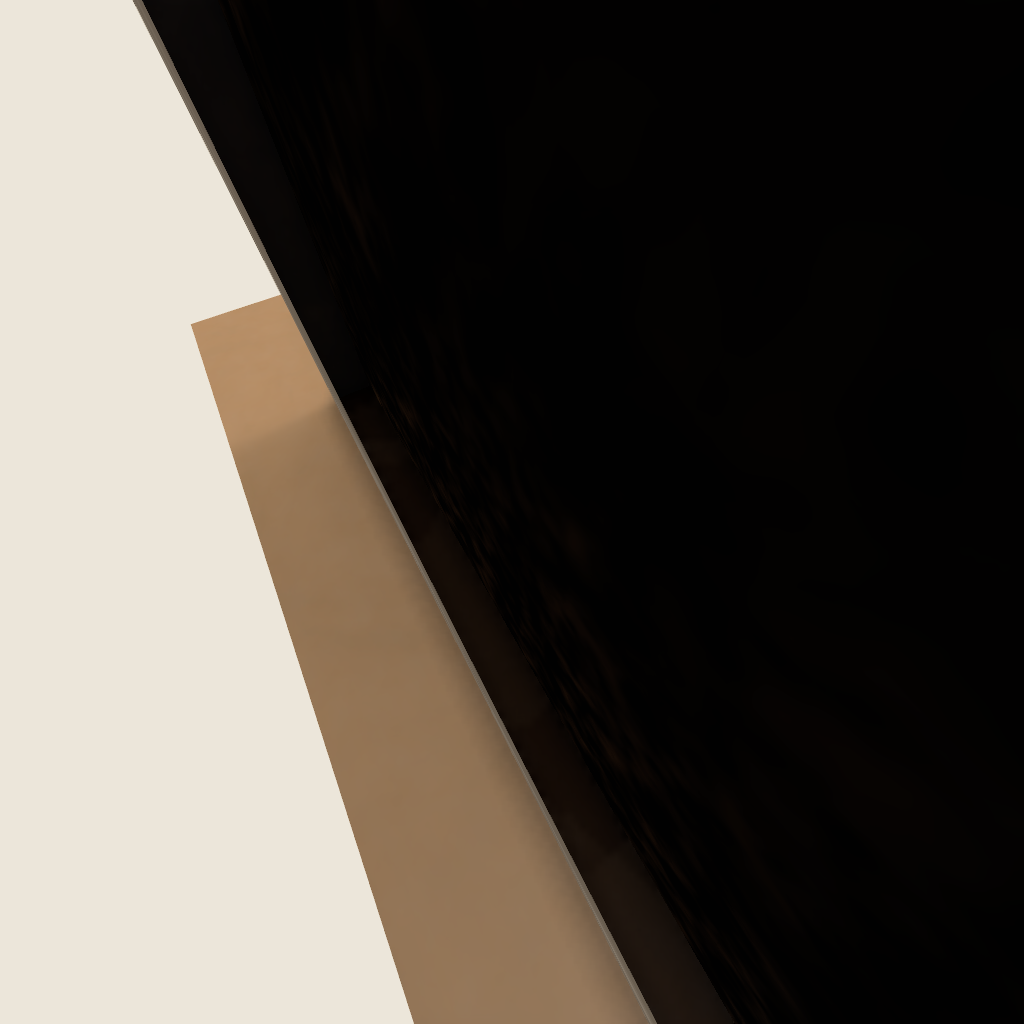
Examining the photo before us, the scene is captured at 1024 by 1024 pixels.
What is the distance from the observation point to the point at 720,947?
37.7cm

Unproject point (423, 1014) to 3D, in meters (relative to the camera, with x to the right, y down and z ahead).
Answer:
(-0.096, 0.546, 0.490)

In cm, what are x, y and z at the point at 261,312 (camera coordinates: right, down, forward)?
(-61.4, -48.9, 110.4)

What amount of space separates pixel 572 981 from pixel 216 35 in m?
1.128

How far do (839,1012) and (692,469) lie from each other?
28.0cm

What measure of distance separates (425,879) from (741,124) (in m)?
0.711

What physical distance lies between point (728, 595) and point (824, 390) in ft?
0.247

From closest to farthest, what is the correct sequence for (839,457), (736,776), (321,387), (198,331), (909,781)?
1. (839,457)
2. (909,781)
3. (736,776)
4. (321,387)
5. (198,331)

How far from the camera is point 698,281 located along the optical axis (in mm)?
98

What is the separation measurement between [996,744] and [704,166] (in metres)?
0.122

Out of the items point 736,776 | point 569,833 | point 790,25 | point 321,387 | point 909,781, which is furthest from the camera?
point 321,387

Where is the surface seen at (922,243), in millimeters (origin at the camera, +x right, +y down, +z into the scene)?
(57, -37, 62)

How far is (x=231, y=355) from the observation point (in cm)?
102.8

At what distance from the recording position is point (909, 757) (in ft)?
0.346

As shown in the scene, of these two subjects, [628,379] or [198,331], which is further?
[198,331]

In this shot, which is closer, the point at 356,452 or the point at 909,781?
the point at 909,781

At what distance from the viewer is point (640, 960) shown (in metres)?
0.508

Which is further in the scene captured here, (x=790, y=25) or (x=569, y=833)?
(x=569, y=833)

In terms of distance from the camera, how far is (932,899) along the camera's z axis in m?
0.120

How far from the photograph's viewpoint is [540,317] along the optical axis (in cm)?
16.8

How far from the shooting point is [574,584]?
11.11 inches

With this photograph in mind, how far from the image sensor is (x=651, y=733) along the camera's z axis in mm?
279

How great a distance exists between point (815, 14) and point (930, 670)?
0.112 metres
